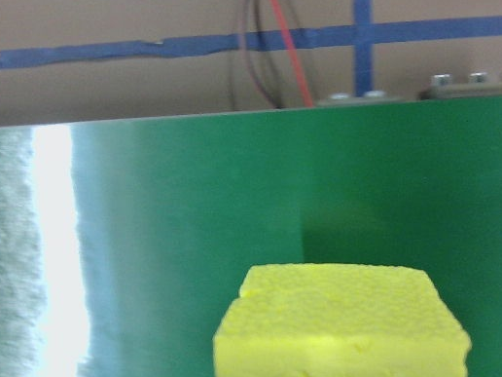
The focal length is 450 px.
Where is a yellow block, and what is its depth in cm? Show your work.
Location: (340, 358)
Opposite edges: (215, 360), (464, 360)
Span in pixels = 464 - 215 = 249 px
Physical span ≈ 6.5 cm
Distance from the camera = focal length × physical span / span in pixels = 450 × 6.5 / 249 = 11.7 cm
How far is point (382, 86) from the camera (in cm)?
24.4
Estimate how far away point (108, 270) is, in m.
0.192
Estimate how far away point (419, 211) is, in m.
0.187
